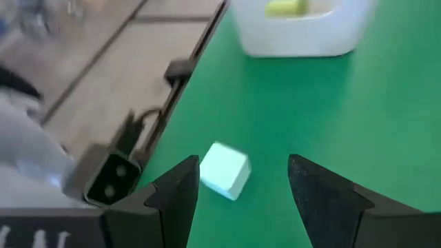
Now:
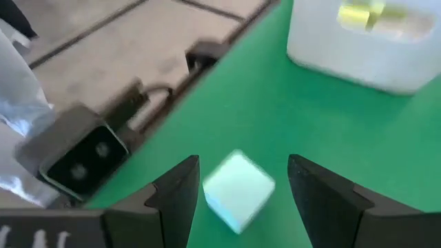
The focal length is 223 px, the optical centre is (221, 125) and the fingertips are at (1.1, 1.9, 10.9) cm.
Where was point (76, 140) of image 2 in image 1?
[99, 169]
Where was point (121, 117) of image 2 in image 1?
[128, 143]
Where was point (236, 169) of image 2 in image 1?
[217, 154]
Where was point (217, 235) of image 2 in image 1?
[219, 206]
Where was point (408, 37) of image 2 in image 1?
[326, 12]
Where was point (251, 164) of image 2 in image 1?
[228, 148]
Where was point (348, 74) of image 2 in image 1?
[296, 52]
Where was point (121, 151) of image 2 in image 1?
[135, 168]
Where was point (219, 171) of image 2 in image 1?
[205, 159]
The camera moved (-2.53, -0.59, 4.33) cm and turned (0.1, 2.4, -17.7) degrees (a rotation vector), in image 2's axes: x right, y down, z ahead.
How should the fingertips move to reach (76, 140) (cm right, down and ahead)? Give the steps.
Same point in image 1: (99, 169)
Lens distortion: small
Corrected for the turn = (99, 169) rotated by (-0.1, -2.4, 17.7) degrees = (79, 129)
Parallax in y = 129 - 140 = -11 px
Pixels from centre = 129 - 125 = 4 px
Depth = (focal length × move down - pixels from centre × move ahead) / parallax = (223 × (-0.59) - 4 × 4.33) / (-11) = (-131.57 - 17.32) / (-11) = -148.89 / (-11) = 13.5 cm
Right of the camera = (x - centre x) × depth / focal length = (76 - 221) × 13.5 / 223 = -8.8 cm
Down from the camera = (y - centre y) × depth / focal length = (140 - 125) × 13.5 / 223 = 0.9 cm
Offset = (right, down, depth) - fingertips = (-8.8, 0.9, 13.5) - (1.1, 1.9, 10.9) = (-9.9, -1.0, 2.6) cm
Would the fingertips close on that exact spot? no
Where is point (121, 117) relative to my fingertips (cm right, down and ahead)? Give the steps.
Same point in image 1: (128, 143)
Lens distortion: small
Corrected for the turn = (128, 143) rotated by (-0.1, -2.4, 17.7) degrees = (116, 113)
Parallax in x = 116 - 121 = -5 px, too small to triangulate
Estimated depth ≈ 16.2 cm
Right of the camera = (x - centre x) × depth / focal length = (121 - 221) × 16.2 / 223 = -7.3 cm
Down from the camera = (y - centre y) × depth / focal length = (117 - 125) × 16.2 / 223 = -0.6 cm
Offset = (right, down, depth) - fingertips = (-7.3, -0.6, 16.2) - (1.1, 1.9, 10.9) = (-8.4, -2.5, 5.3) cm
Would the fingertips close on that exact spot? no
